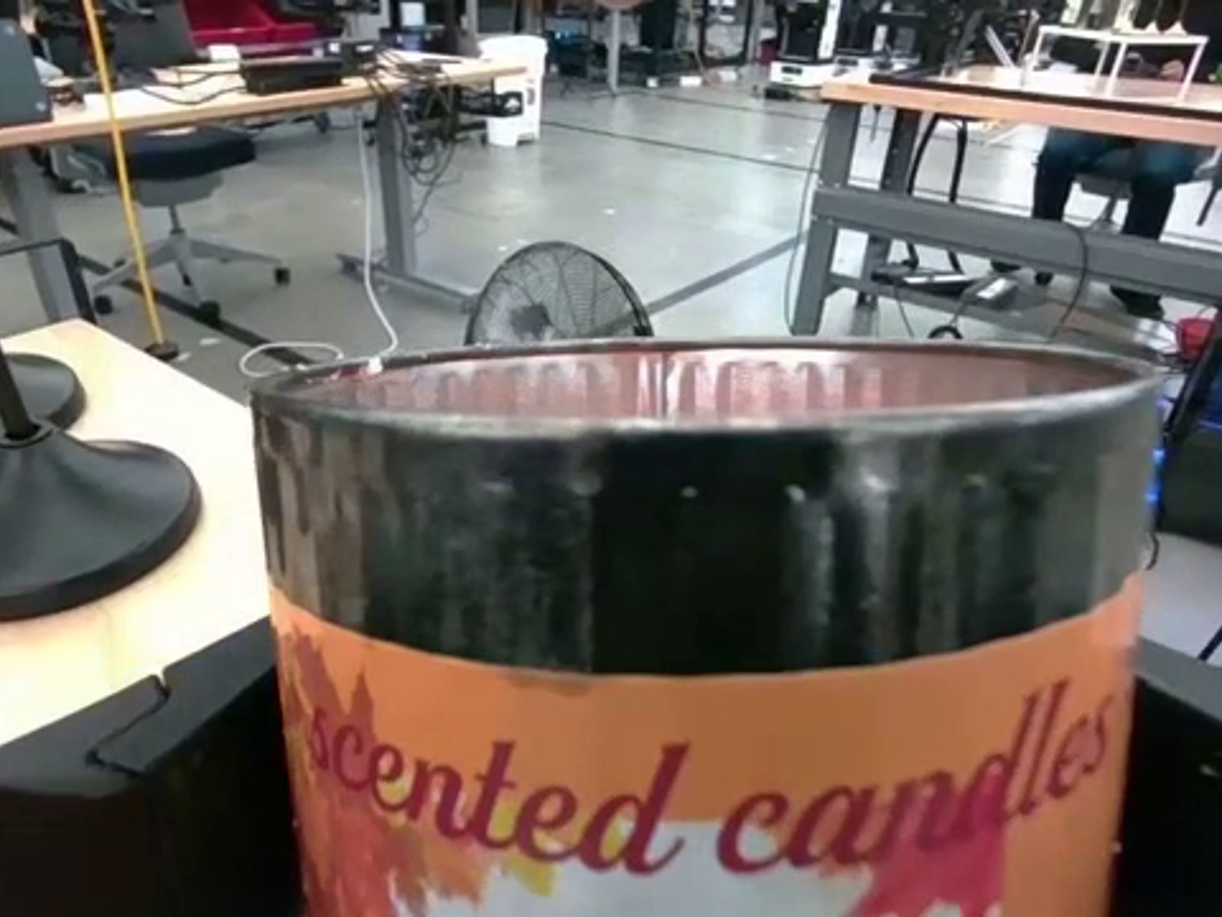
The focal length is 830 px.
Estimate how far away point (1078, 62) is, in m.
2.215
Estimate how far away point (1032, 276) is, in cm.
246.2
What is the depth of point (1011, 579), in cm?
5.4
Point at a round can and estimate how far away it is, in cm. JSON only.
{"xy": [706, 587], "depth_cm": 5.1}
